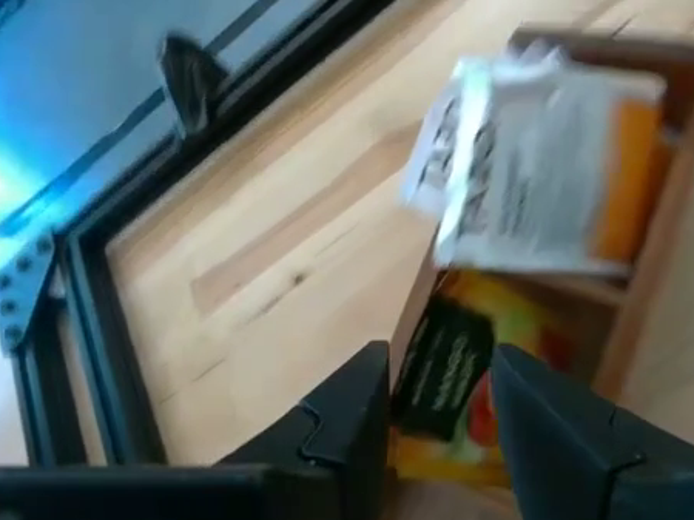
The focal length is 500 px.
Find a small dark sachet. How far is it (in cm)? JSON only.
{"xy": [441, 371], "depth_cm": 16.2}
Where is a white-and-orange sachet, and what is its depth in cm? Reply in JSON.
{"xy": [539, 161], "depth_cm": 15.5}
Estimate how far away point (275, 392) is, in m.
0.255
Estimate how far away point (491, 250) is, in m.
0.156
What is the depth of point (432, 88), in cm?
26.4
